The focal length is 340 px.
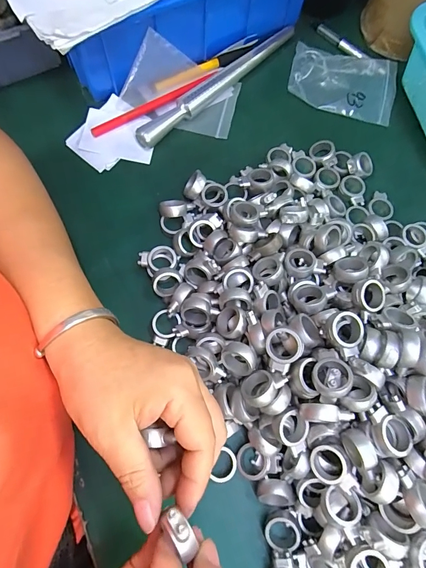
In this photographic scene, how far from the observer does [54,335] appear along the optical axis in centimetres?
19.8

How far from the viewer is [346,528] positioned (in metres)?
0.224

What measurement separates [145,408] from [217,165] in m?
0.255

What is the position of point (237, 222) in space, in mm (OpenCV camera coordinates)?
(23, -56, 308)

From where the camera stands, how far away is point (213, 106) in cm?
38.2

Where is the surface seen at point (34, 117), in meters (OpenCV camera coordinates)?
(-0.195, -0.183, 0.374)

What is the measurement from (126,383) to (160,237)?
17.4cm

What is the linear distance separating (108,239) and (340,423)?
25.3 cm

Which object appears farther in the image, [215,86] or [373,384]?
[215,86]

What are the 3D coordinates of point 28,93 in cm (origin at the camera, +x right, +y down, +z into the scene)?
(-20.8, -21.4, 38.4)

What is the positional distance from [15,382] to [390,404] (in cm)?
23.5

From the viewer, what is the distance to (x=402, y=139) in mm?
382

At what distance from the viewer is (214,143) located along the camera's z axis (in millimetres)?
366

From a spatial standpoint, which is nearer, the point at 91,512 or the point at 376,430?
the point at 376,430

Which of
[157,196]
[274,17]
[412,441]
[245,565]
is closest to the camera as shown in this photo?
[412,441]

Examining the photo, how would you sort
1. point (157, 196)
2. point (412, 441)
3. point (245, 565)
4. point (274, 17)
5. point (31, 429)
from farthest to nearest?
point (274, 17) → point (157, 196) → point (245, 565) → point (412, 441) → point (31, 429)

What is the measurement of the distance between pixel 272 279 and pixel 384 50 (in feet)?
1.105

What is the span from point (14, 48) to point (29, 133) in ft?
0.259

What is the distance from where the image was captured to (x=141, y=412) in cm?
18.3

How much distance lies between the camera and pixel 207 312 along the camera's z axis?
0.932 ft

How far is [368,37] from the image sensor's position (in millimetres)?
411

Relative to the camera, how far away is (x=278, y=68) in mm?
396

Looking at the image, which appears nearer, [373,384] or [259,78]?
[373,384]
